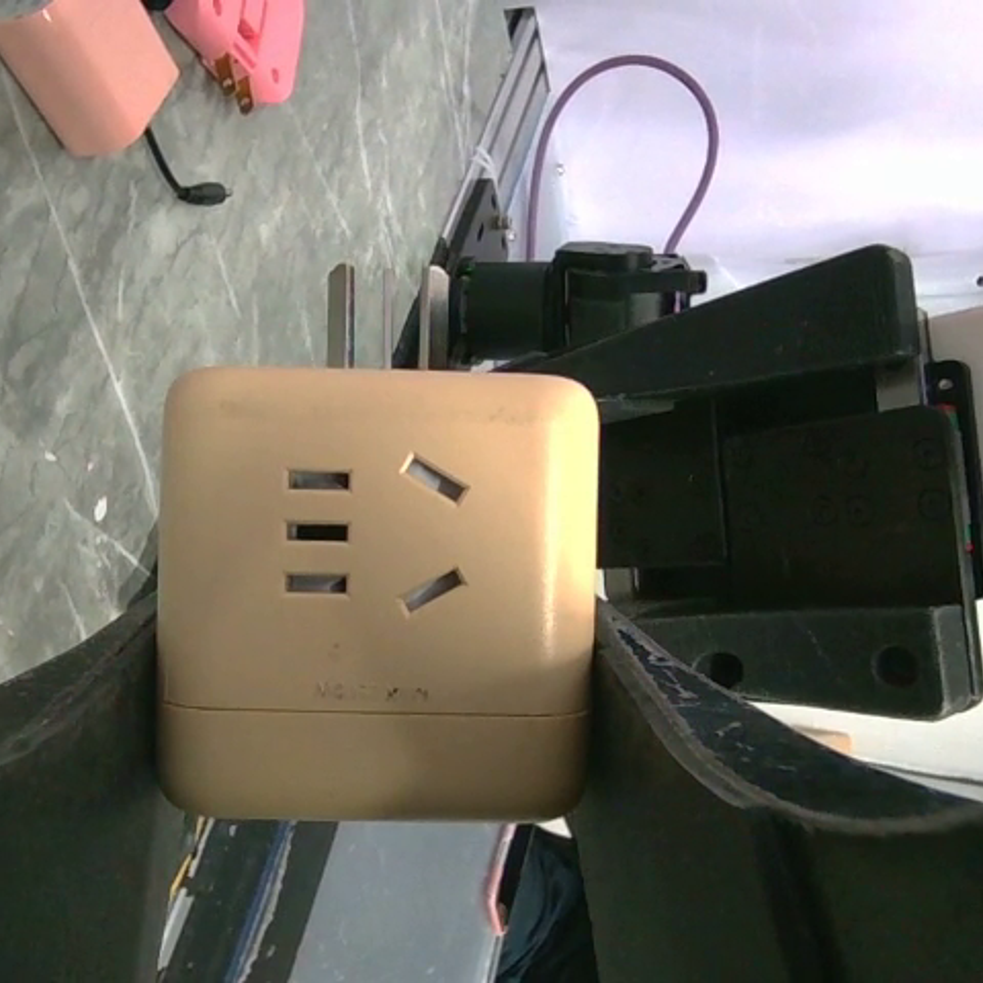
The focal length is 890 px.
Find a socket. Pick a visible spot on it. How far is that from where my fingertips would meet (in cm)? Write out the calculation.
Where the fingertips would meet: at (387, 601), depth ≈ 14.9 cm
Socket: at (373, 584), depth ≈ 10.9 cm
Ahead = object depth - fingertip depth = 10.9 - 14.9 = -4.0 cm
Right of the fingertips ≈ 0.0 cm
Down from the fingertips ≈ -0.7 cm
Distance = √(ahead² + right² + down²) = √((-4.0)² + 0.0² + (-0.7)²) = 4.1 cm
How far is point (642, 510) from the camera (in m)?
0.22
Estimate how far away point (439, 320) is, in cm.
54.0
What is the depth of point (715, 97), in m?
0.71
